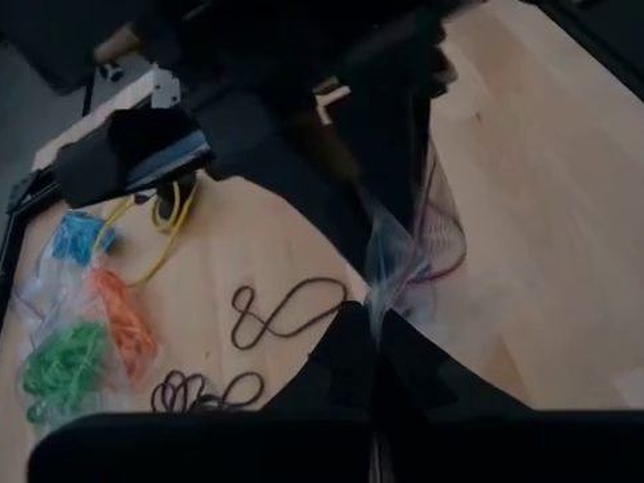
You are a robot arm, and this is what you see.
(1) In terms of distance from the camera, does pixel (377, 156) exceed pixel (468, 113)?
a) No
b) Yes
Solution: a
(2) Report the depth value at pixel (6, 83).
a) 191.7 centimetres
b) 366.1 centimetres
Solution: b
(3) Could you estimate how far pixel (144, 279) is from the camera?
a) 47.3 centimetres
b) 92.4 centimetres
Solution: a
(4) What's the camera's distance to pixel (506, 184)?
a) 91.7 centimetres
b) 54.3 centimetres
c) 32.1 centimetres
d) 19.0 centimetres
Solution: c
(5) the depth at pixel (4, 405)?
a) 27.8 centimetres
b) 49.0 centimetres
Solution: b
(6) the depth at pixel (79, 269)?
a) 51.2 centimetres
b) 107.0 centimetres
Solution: a
